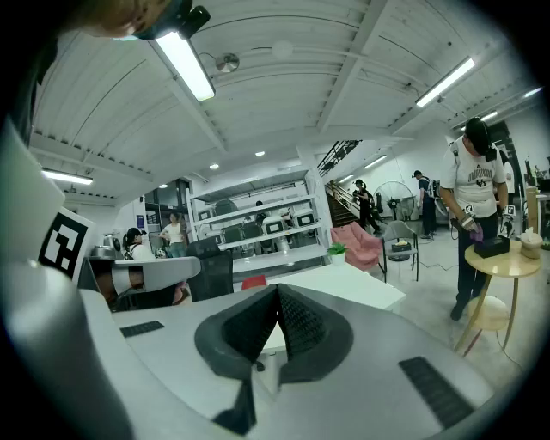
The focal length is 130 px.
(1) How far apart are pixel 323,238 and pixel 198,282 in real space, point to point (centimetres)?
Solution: approx. 191.1 centimetres
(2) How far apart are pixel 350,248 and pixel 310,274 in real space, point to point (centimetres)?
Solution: approx. 110.3 centimetres
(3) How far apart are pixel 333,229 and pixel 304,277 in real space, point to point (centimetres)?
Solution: approx. 153.3 centimetres
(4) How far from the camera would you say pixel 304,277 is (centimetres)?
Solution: approx. 88.0 centimetres
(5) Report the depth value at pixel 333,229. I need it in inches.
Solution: approx. 85.2 inches
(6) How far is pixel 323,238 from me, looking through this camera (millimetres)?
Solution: approx. 2154 millimetres
